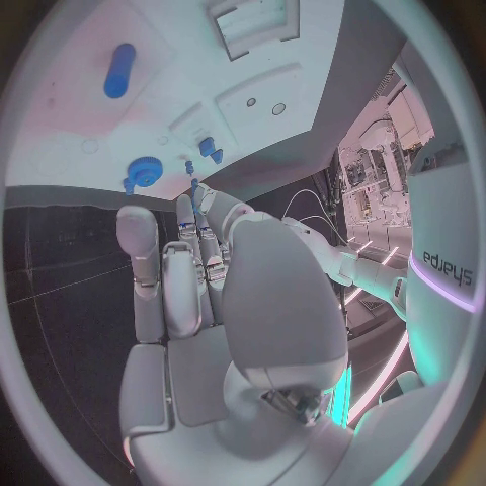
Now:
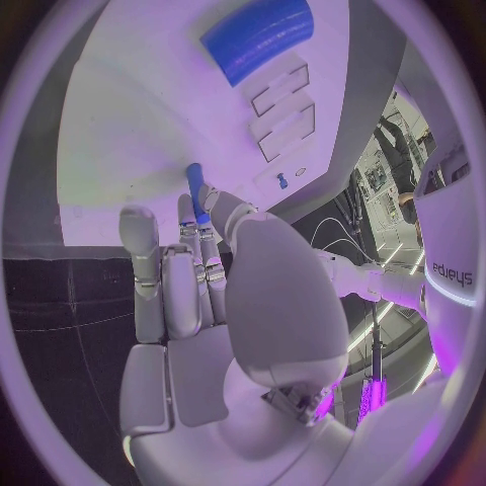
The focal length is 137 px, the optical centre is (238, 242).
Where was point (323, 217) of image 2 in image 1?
[300, 188]
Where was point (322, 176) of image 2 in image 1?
[303, 132]
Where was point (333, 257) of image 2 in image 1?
[308, 230]
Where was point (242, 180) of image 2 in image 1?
[200, 97]
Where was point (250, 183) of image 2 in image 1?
[211, 105]
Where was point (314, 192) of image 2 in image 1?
[292, 156]
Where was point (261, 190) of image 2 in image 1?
[227, 123]
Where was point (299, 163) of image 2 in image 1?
[278, 97]
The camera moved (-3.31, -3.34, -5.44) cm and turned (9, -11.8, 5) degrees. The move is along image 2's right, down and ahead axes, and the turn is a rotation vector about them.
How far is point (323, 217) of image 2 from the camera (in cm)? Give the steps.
In image 1: (300, 188)
Lens distortion: too large to triangulate
Depth by eye ≈ 65.6 cm
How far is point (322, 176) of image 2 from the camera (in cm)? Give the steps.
In image 1: (303, 132)
Lens distortion: too large to triangulate
Depth by eye ≈ 30.7 cm
